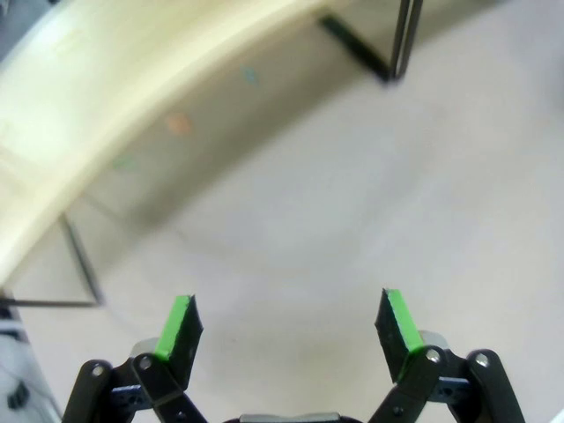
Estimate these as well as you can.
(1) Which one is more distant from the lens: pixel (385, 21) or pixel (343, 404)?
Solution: pixel (385, 21)
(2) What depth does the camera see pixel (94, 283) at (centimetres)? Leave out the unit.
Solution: 33.5
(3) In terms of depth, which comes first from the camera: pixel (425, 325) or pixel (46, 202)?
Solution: pixel (46, 202)
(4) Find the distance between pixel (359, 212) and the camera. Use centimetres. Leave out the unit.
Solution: 30.0
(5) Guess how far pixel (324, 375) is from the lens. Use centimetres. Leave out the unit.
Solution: 28.1
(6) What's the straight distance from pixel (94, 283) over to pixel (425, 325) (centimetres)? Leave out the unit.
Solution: 36.9
